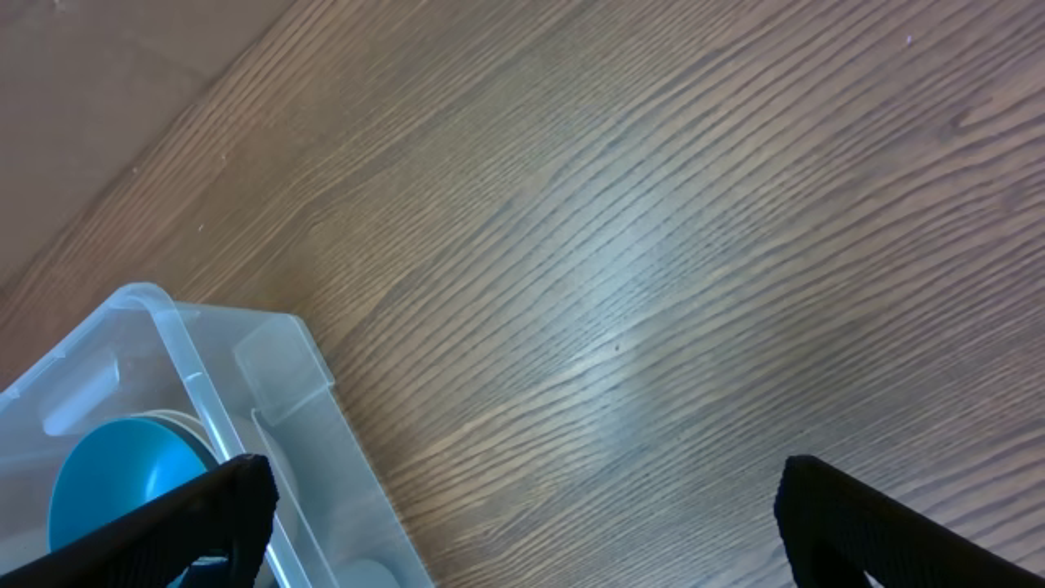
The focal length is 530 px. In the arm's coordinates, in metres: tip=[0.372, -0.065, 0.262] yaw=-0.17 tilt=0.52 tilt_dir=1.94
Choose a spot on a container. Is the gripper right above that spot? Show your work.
Container: at (115, 376)
Going straight down, the gripper lands at: (633, 349)
Offset right in the picture ≈ -0.345 m
Offset up in the picture ≈ -0.022 m
Picture right, in the arm's axes = (cos(yaw), sin(yaw)) = (cos(-0.17), sin(-0.17)) = (0.986, -0.169)
Picture up, in the arm's axes = (-sin(yaw), cos(yaw)) = (0.169, 0.986)
Move = offset right · picture right + offset up · picture up = -0.345 · (0.986, -0.169) + (-0.022) · (0.169, 0.986) = (-0.344, 0.037) m
Goal = tip + move = (0.372, -0.065) + (-0.344, 0.037) = (0.028, -0.028) m
Length of the move = √((-0.344)² + 0.037²) = 0.346 m
Lined up (within 0.02 m)? 0.346 ≥ 0.02, so no
